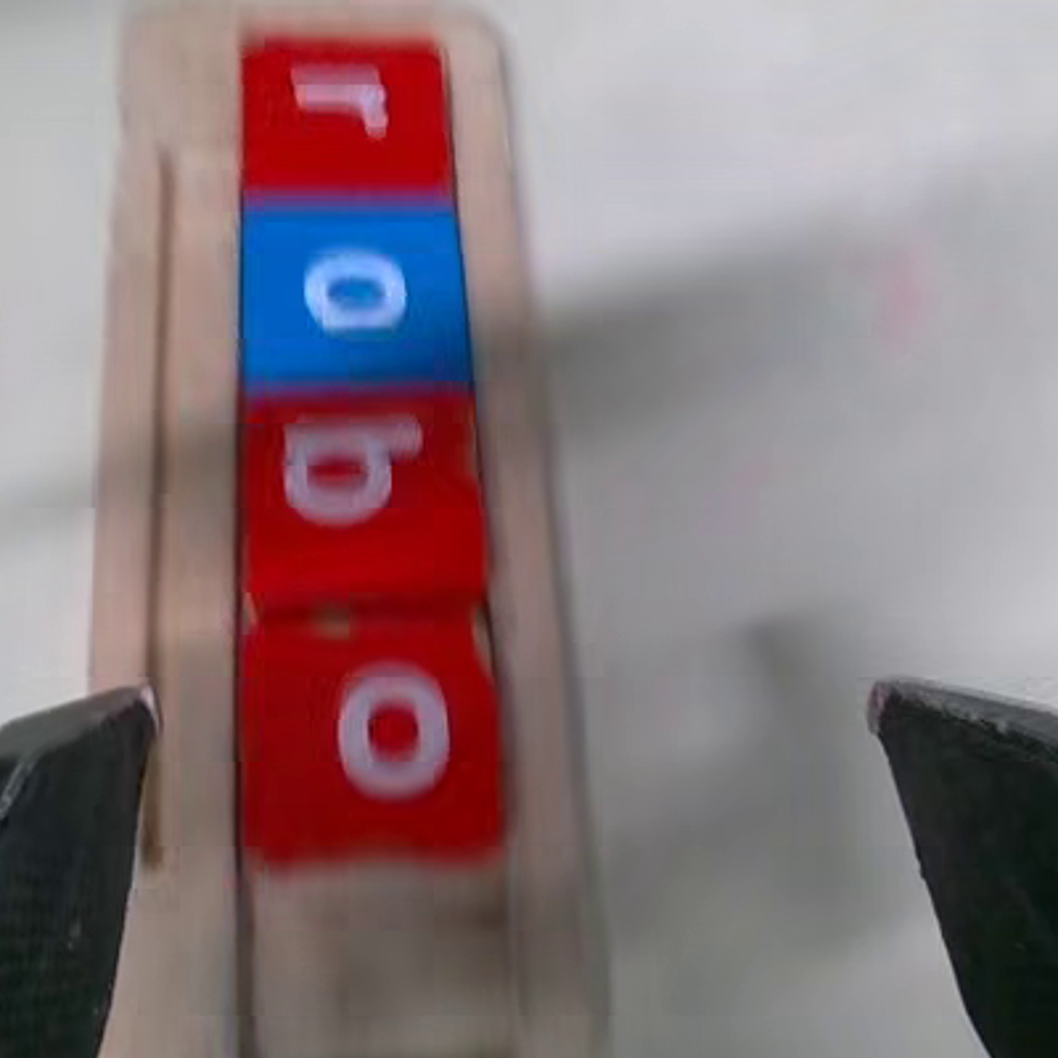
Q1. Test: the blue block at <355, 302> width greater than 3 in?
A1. no

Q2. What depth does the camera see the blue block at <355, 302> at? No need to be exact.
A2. That's 14 cm.

